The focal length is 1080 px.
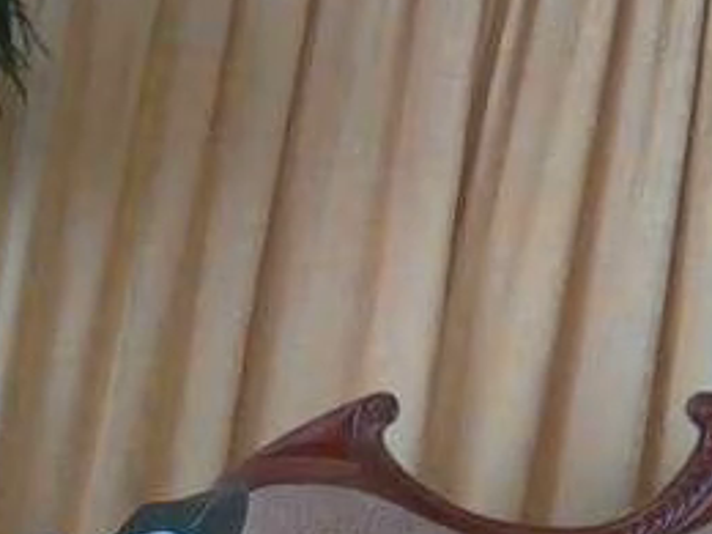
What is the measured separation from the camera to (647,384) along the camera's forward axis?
229.8 cm

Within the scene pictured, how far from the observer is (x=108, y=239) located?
94.67 inches

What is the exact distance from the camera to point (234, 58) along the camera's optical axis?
2.405 metres

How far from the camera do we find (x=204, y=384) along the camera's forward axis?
2387 mm

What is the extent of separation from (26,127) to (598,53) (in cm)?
126.7

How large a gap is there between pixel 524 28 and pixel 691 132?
43.7cm

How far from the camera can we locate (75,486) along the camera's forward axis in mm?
2406

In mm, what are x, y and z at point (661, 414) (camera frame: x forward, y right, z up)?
(2297, 662, -321)

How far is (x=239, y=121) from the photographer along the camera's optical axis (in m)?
2.400

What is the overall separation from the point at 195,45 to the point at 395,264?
65.3cm

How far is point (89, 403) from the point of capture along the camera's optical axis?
7.889 feet

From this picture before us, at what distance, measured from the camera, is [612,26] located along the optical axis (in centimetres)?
236.6

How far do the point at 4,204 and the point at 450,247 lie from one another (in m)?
0.972

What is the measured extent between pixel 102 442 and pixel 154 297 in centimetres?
33.5

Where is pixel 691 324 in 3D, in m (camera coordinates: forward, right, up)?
(2.297, 0.730, -0.125)

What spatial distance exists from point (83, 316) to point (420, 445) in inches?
30.80

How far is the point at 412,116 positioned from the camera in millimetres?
2378

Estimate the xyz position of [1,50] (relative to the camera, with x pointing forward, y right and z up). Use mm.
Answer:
(2005, -637, 391)
